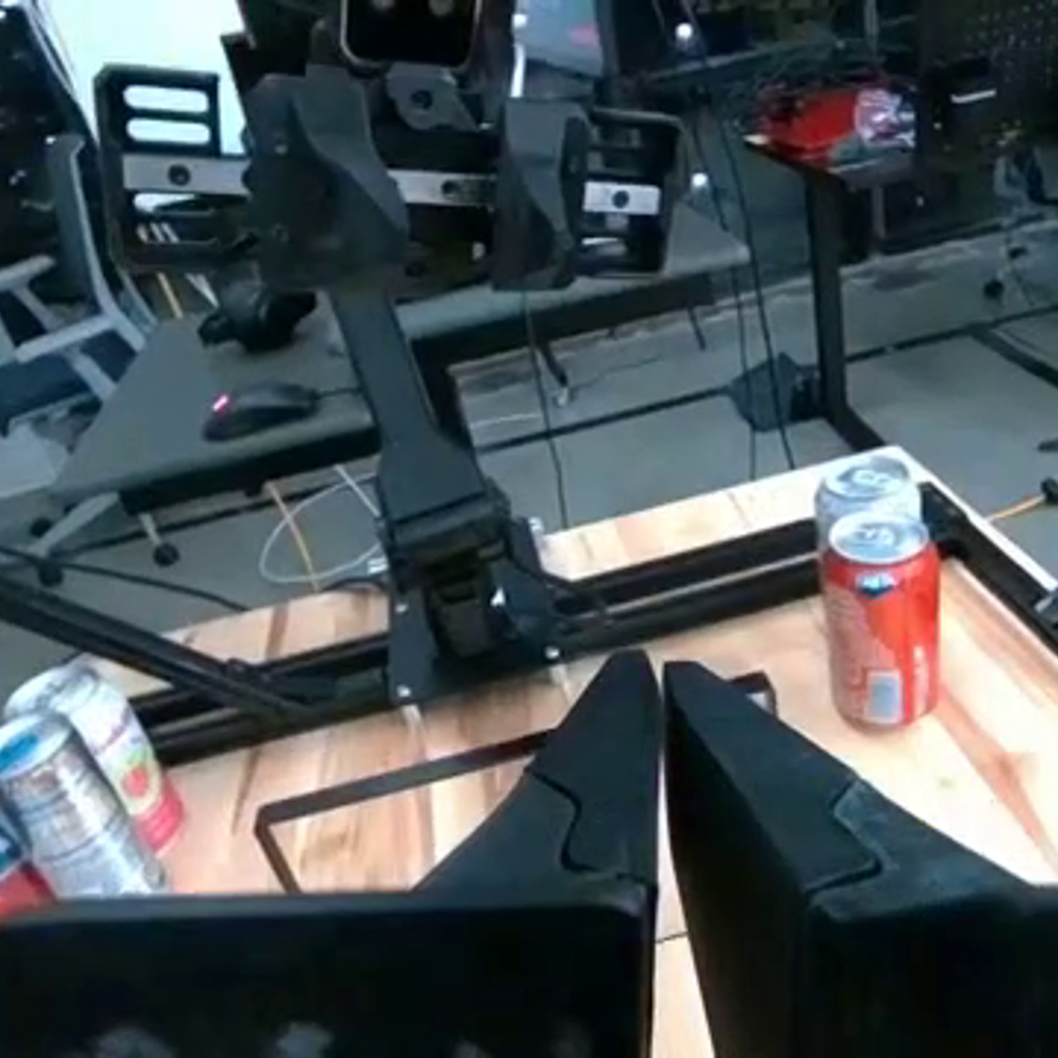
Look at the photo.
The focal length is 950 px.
Does the canned beverage at <880, 562> span less than 1 inch in width? (Y/N)
N.

camera frame: the location of the pale can at <72, 689> relative to the canned beverage at <880, 562>, as left/right, up/down, forward/back distances?
18.4 inches left, 3.0 inches down and 1.5 inches forward.

